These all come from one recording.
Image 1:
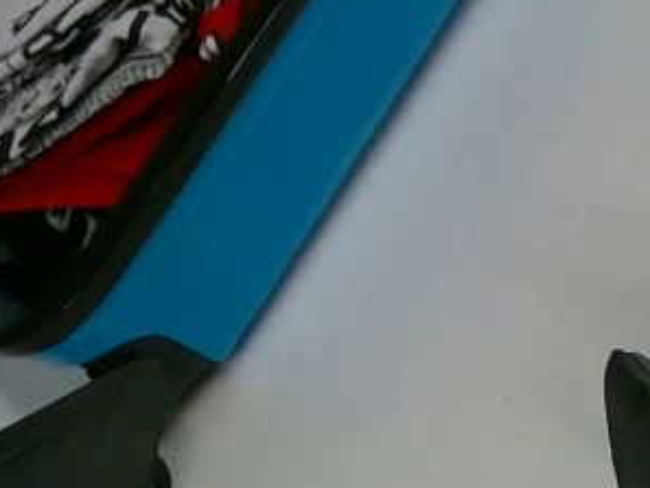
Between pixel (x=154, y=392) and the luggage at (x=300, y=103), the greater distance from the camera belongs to the luggage at (x=300, y=103).
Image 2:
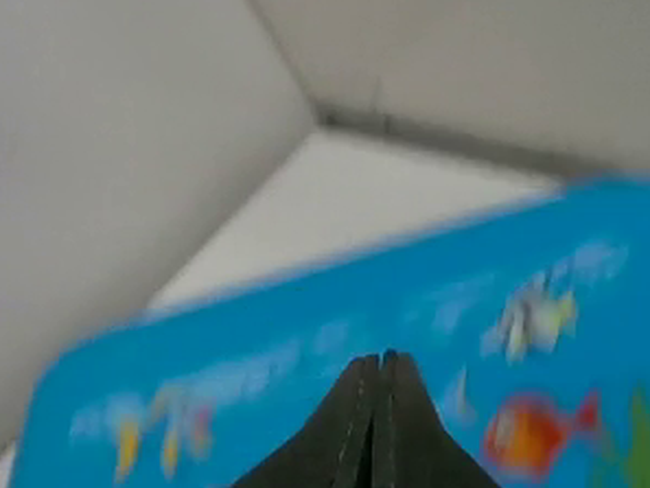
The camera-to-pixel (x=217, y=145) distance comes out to 0.937 metres.
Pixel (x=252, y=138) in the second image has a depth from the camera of 0.960 metres.
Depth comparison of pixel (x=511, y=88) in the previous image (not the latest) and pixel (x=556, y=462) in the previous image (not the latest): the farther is pixel (x=511, y=88) in the previous image (not the latest).
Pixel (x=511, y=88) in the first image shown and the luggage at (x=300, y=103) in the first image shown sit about 0.110 metres from each other.
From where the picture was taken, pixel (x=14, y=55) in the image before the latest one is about 0.471 metres away.
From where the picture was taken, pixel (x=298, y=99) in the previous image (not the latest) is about 0.407 metres away.
